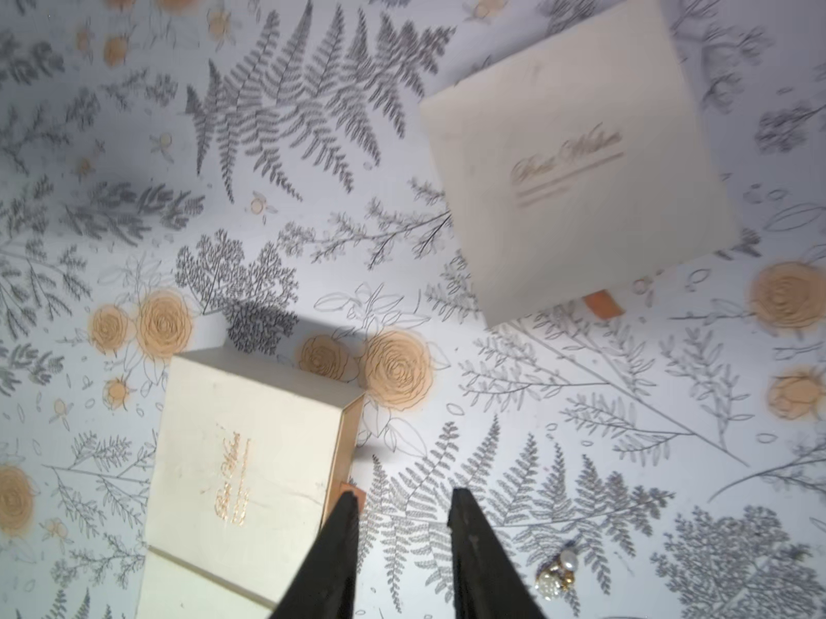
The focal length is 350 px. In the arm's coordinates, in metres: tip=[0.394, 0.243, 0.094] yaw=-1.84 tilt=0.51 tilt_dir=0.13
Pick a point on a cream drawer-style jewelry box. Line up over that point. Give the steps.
Cream drawer-style jewelry box: pixel (259, 422)
Spot straight below the gripper: (437, 419)
Gap right in the image ≈ -0.078 m
Gap up in the image ≈ 0.003 m
Image right, in the arm's axes = (cos(yaw), sin(yaw)) = (cos(-1.84), sin(-1.84)) = (-0.266, -0.964)
Image up, in the arm's axes = (-sin(yaw), cos(yaw)) = (0.964, -0.266)
Move = gap right × image right + gap up × image up = -0.078 × (-0.266, -0.964) + 0.003 × (0.964, -0.266) = (0.024, 0.074) m
Target = tip + move = (0.394, 0.243) + (0.024, 0.074) = (0.418, 0.317) m
Length of the move = √(0.024² + 0.074²) = 0.078 m
Lined up before the move (within 0.02 m)? 0.078 ≥ 0.02, so no
